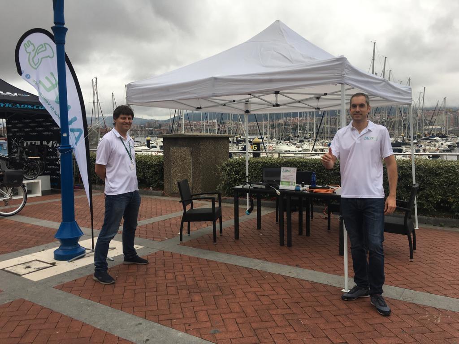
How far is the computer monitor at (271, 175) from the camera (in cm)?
620.3
